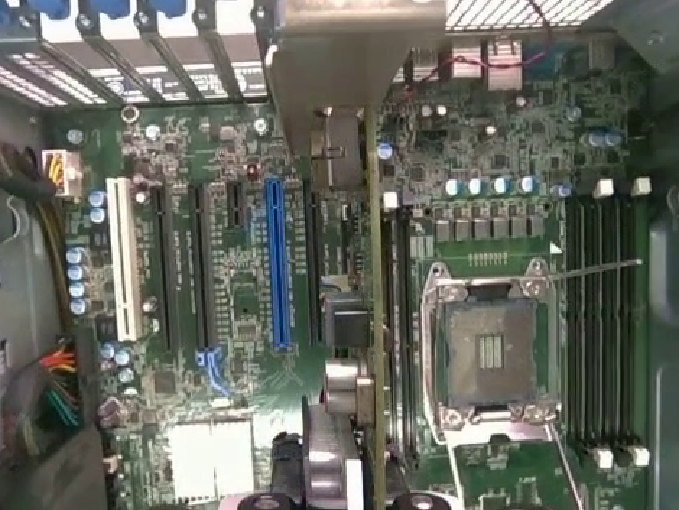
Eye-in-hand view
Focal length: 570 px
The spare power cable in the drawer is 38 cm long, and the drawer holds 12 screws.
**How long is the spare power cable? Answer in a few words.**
38 cm

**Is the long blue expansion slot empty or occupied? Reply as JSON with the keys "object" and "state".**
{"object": "blue expansion slot", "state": "empty"}

**Where along the depth axis is the point at x=552, y=341, counting from the camera? Use a full sentence.**
In camera coordinates, the point at x=552, y=341 has a depth of 32.3 cm.

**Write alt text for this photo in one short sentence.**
The inside of a desktop computer case, seen from above, with a green circuit board and a gripper at the bottom edge.

**Is it the point at x=634, y=13 or the point at x=259, y=224 that's closer to the camera? Use a full sentence.**
Of the point at x=634, y=13 and the point at x=259, y=224, nearest the camera position is the point at x=634, y=13.

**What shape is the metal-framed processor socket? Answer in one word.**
Square

